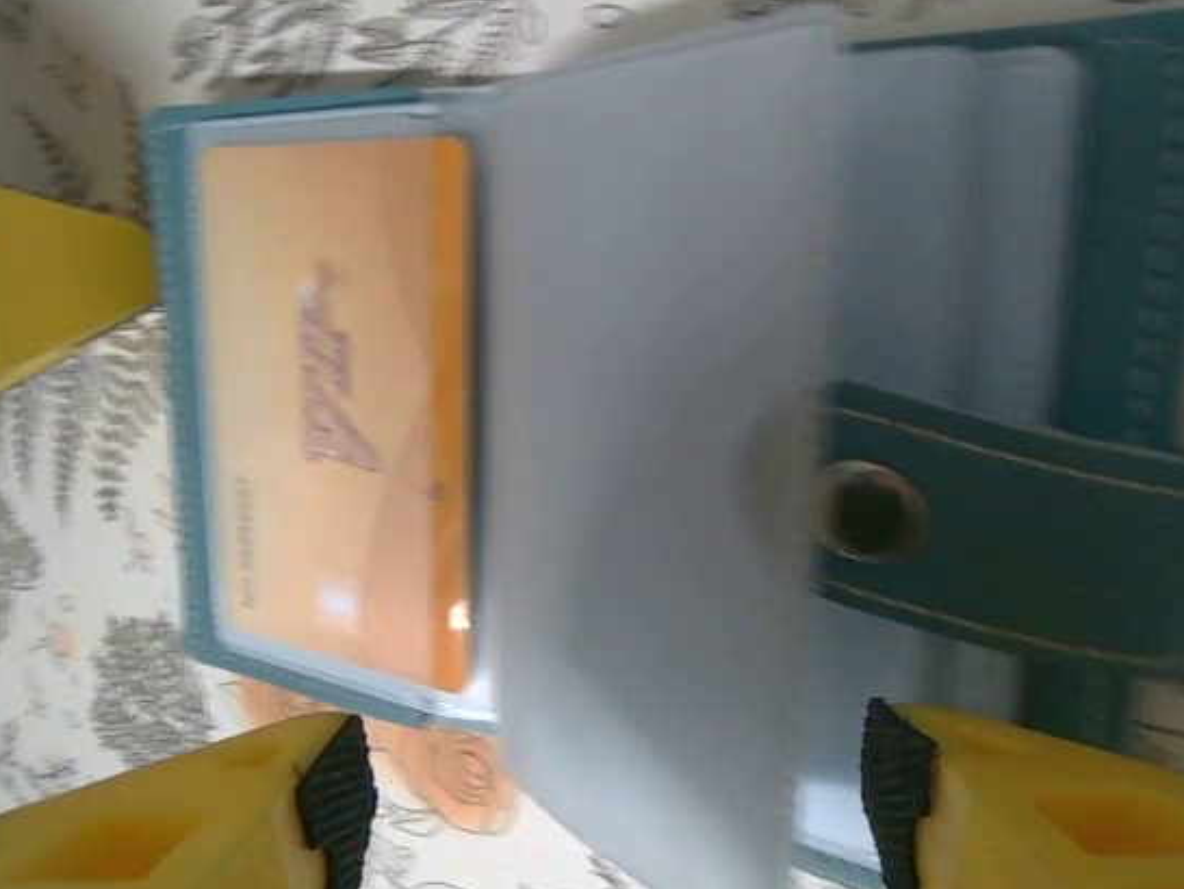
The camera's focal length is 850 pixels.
**Question:** In the picture, if the metal snap at [872, 517] slid a little to the right, would the sideways gap between the metal snap at [872, 517] and the orange-yellow credit card at [337, 272] widen?
A) yes B) no
**Answer:** A

**Question:** If this photo were mirrored left-to-right, would the metal snap at [872, 517] then appear to the left of the orange-yellow credit card at [337, 272]?
A) no B) yes
**Answer:** B

**Question:** If someone wrongly assumed the orange-yellow credit card at [337, 272] and the metal snap at [872, 517] were equally far from the camera, would they underestimate or overestimate how big the metal snap at [872, 517] is compared with the orange-yellow credit card at [337, 272]?
A) underestimate B) overestimate
**Answer:** B

